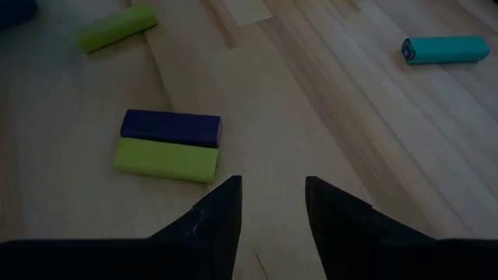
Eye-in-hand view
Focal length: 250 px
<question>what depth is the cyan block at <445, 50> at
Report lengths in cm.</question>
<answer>24</answer>
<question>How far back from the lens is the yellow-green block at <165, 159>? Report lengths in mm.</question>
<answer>183</answer>
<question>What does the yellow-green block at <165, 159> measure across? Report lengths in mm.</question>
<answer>25</answer>
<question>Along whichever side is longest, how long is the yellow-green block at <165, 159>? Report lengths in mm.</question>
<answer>75</answer>
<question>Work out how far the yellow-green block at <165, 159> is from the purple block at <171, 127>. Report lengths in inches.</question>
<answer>1</answer>
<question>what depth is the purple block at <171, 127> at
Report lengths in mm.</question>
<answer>195</answer>
